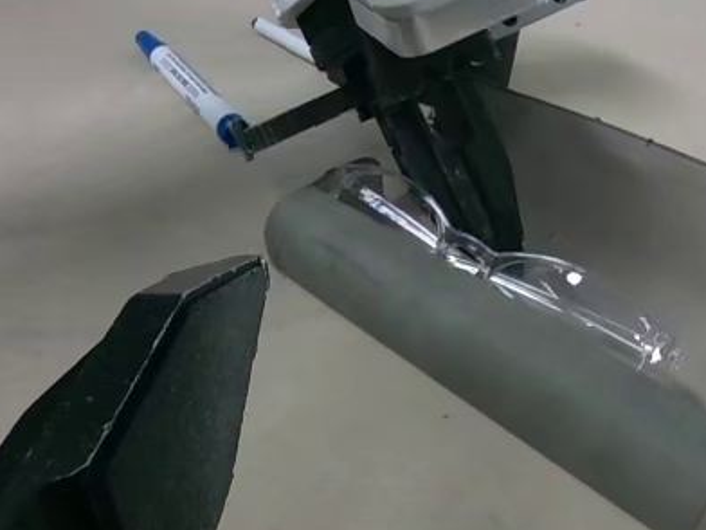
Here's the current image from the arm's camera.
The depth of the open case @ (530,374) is 0.182 m.
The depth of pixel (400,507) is 0.176 m.
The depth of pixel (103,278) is 0.241 m.
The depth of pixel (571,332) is 0.188 m.
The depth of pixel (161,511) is 0.073 m.
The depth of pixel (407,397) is 0.202 m.
